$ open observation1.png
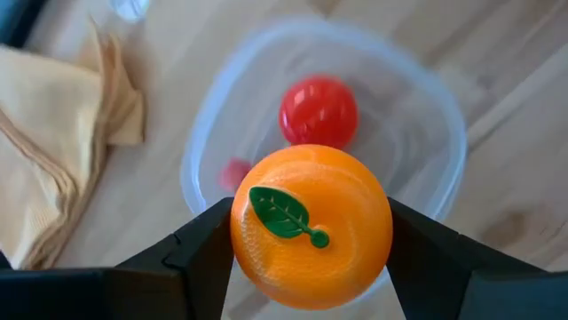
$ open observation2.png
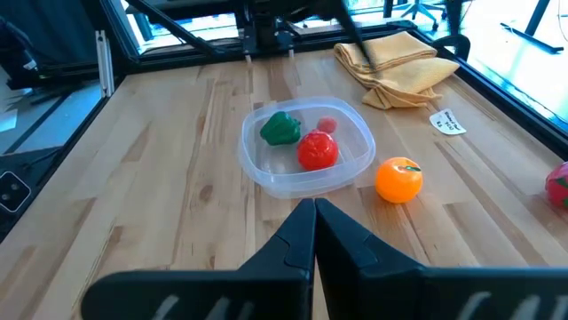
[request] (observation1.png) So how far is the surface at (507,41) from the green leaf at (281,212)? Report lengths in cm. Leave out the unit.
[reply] 21.1
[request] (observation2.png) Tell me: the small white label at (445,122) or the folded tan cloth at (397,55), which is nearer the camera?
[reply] small white label
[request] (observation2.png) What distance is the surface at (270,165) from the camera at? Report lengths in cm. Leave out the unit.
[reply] 41.5
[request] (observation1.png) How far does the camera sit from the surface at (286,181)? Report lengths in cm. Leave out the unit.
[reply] 7.9
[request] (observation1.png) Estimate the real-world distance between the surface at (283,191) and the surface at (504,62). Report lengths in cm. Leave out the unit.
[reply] 20.1
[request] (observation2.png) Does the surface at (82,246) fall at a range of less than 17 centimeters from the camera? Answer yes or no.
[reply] no
